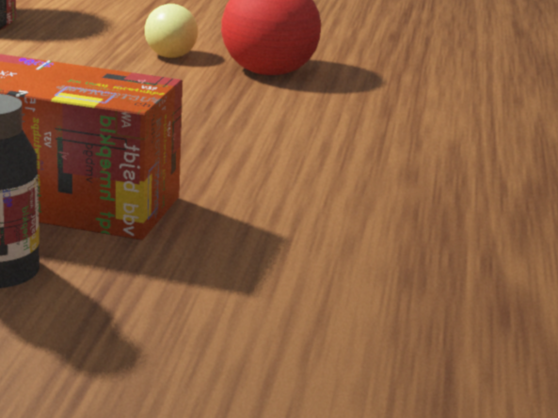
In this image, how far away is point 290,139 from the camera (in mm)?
802

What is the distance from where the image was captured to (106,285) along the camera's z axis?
60.0 centimetres

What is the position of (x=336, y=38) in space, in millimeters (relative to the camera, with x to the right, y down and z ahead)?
(51, -151, 1033)

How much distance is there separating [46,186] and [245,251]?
0.378 ft

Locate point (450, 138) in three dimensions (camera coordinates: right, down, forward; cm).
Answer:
(12.0, -4.9, 82.3)

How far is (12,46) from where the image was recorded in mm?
953

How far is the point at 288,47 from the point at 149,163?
0.28 meters

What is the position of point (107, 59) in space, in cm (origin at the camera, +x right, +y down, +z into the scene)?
(-13.6, -11.9, 93.7)

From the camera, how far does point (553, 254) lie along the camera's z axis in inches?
26.16

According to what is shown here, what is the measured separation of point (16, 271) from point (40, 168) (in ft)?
0.25

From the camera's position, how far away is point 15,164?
569mm

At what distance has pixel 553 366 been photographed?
55.4cm

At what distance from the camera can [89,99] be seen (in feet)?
2.07

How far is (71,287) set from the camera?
59.5 centimetres

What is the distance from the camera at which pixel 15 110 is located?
1.857ft
